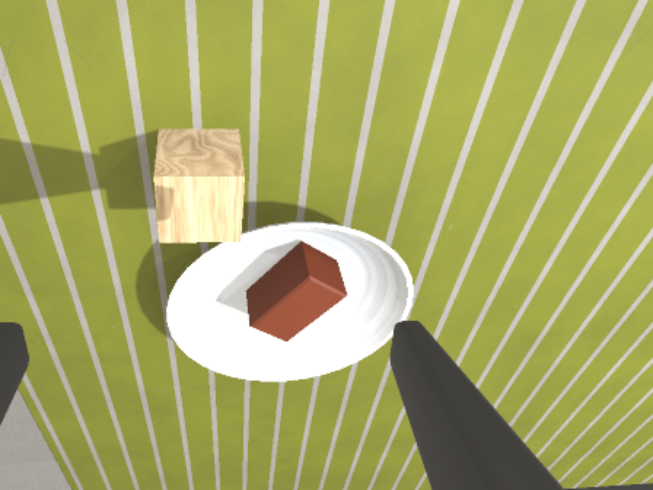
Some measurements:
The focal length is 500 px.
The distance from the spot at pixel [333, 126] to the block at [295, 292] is 9 centimeters.
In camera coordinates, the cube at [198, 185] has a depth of 21 centimeters.
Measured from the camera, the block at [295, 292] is 27 centimeters away.
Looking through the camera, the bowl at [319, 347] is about 35 centimeters away.
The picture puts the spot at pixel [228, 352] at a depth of 33 centimeters.
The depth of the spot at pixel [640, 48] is 25 centimeters.
